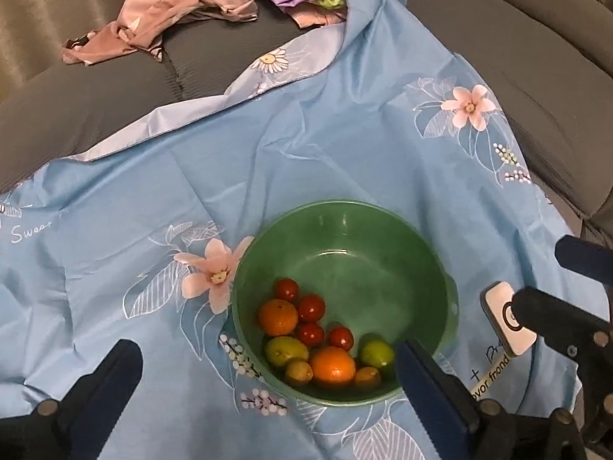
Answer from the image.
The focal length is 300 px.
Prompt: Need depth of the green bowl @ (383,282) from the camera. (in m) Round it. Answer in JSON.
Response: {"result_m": 0.34}

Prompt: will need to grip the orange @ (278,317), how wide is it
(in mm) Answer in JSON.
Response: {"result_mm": 40}

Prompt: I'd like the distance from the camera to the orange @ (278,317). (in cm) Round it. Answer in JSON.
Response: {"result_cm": 30}

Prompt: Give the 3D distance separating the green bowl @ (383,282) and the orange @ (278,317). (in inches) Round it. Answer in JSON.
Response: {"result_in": 5}

